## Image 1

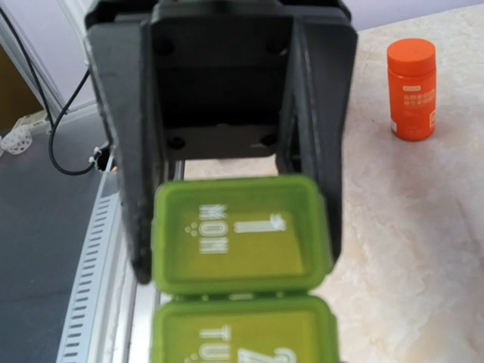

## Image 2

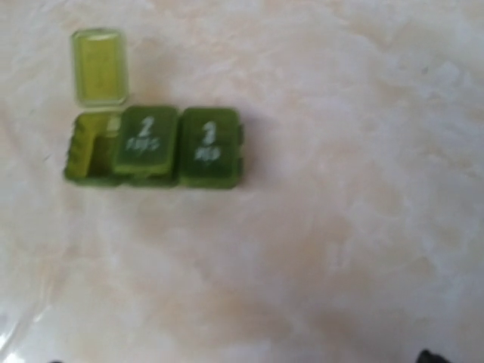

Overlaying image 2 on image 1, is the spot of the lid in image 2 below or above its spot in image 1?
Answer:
Above
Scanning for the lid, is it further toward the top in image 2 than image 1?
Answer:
Yes
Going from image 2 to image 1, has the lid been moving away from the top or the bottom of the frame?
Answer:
The top
